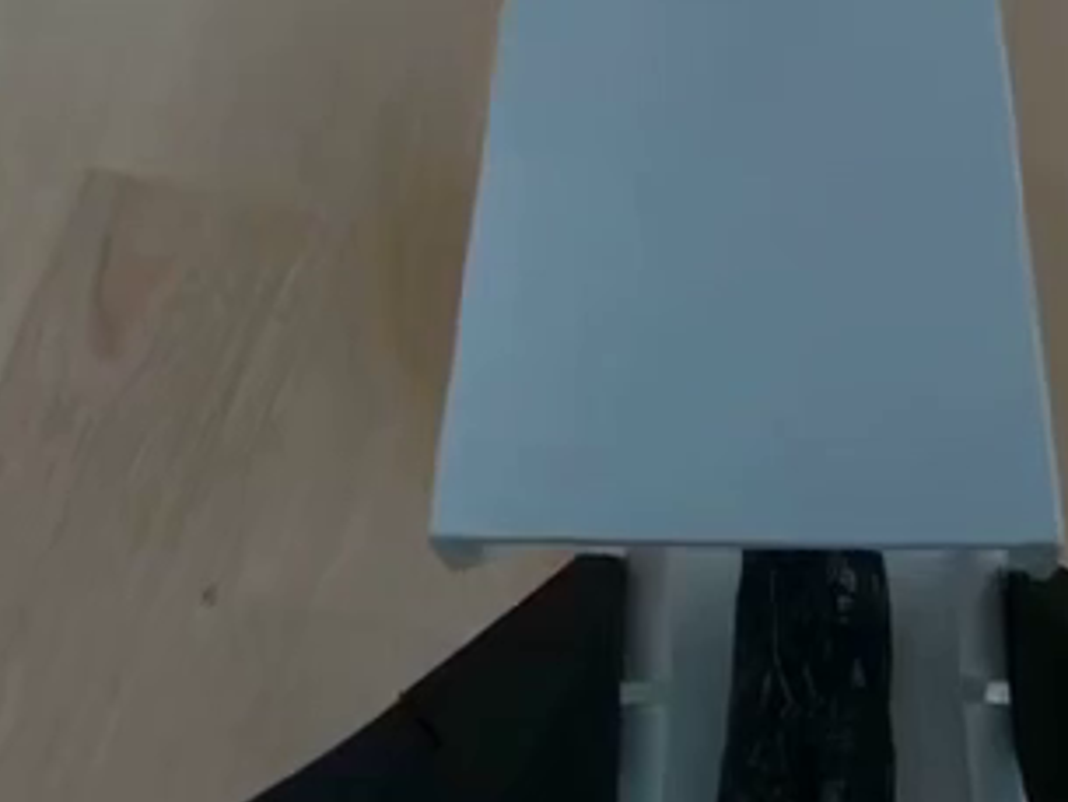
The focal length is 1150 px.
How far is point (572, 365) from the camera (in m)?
0.09
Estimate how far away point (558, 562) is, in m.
0.16
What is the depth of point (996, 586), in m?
0.10
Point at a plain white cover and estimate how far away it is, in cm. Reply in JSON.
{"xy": [751, 358], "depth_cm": 8.9}
